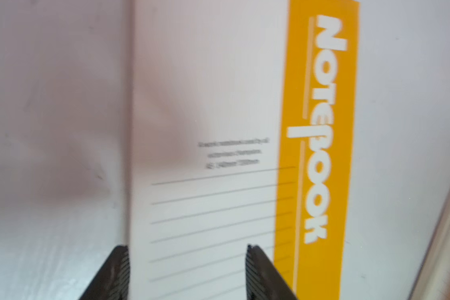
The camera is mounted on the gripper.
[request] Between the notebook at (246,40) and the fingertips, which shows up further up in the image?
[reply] The notebook at (246,40).
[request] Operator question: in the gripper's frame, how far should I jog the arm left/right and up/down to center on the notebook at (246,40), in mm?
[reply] Right: 31 mm; up: 56 mm.
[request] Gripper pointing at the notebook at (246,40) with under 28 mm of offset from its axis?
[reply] No.
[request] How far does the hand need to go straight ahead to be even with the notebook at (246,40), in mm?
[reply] Around 75 mm.
